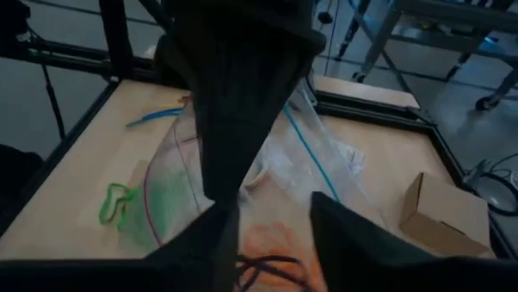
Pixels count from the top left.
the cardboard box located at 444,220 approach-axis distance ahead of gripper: 0.26 meters.
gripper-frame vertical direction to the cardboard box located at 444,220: Down.
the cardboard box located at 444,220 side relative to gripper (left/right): Right.
